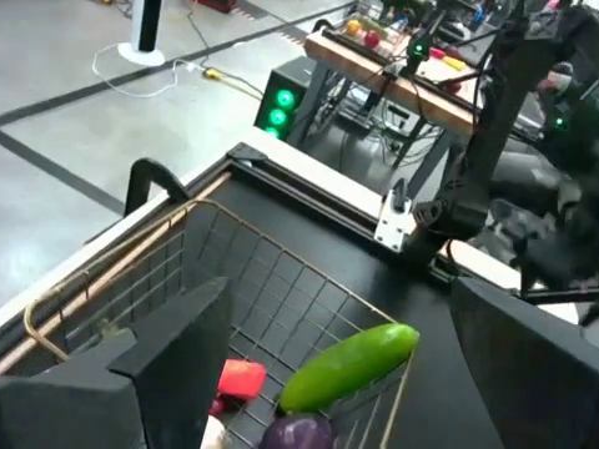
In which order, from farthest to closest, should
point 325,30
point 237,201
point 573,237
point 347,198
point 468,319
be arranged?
point 325,30 > point 347,198 > point 237,201 > point 573,237 > point 468,319

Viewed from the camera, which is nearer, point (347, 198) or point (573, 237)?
point (573, 237)

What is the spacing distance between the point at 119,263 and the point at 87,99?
2.057 metres

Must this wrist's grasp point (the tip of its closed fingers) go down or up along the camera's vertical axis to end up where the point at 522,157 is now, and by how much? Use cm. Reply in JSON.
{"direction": "up", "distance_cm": 11.9}

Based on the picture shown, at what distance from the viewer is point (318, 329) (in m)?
0.531

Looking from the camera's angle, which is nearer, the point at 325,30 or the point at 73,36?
the point at 325,30

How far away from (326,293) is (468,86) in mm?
1421

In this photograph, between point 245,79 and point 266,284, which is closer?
point 266,284

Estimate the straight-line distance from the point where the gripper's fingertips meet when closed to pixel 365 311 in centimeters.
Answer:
49.3

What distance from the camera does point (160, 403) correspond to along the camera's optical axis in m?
0.066

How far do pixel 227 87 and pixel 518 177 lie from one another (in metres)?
2.582

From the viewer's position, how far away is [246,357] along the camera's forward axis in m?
0.465

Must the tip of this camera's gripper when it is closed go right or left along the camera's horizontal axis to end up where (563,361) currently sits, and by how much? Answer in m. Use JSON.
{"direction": "right", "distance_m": 0.030}

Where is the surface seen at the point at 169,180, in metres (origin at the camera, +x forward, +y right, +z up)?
(0.584, -0.186, 0.063)

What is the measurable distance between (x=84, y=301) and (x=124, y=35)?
2.985 metres

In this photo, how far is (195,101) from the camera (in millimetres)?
2571

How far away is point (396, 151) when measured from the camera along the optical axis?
106.66 inches

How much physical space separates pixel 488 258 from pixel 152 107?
6.930 feet

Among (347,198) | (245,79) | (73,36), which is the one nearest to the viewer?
(347,198)

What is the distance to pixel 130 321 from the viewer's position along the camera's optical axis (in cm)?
45.1

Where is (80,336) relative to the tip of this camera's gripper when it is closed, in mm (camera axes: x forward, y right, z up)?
(309, -238, -95)

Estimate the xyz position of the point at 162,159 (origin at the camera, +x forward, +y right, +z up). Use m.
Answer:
(2.054, -0.686, 0.330)

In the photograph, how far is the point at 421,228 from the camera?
669 millimetres

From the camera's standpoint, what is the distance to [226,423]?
40.7 cm

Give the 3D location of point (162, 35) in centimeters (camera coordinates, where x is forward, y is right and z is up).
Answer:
(307.3, -103.0, 142.9)

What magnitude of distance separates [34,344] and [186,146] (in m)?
1.917

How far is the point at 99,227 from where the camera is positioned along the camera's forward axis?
1.613 metres
